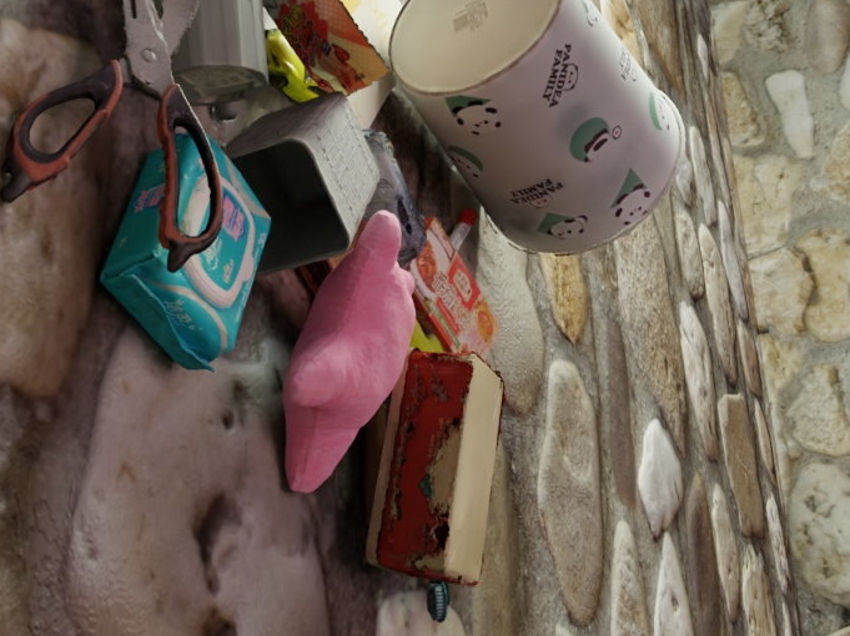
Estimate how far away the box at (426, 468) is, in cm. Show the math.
Opposite edges: (447, 352), (420, 578)
Actual span: about 17.1 cm
Apparent span = sqrt((447 - 420)^2 + (578 - 352)^2) = 228 px
Focal length: about 1150 px
Depth = focal length * actual span / apparent span = 1150 * 17.1 / 228 = 86.2 cm
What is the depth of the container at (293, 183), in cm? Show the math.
Opposite edges: (287, 107), (329, 259)
Actual span: about 11.3 cm
Apparent span = sqrt((329 - 287)^2 + (259 - 107)^2) = 158 px
Depth = focal length * actual span / apparent span = 1150 * 11.3 / 158 = 82.2 cm
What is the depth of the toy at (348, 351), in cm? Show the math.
Opposite edges: (398, 219), (291, 490)
Actual span: about 20.9 cm
Apparent span = sqrt((398 - 291)^2 + (490 - 219)^2) = 291 px
Depth = focal length * actual span / apparent span = 1150 * 20.9 / 291 = 82.6 cm
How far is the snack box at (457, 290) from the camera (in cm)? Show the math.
Opposite edges: (425, 233), (491, 358)
Actual span: about 13.0 cm
Apparent span = sqrt((491 - 425)^2 + (358 - 233)^2) = 141 px
Depth = focal length * actual span / apparent span = 1150 * 13.0 / 141 = 106.0 cm
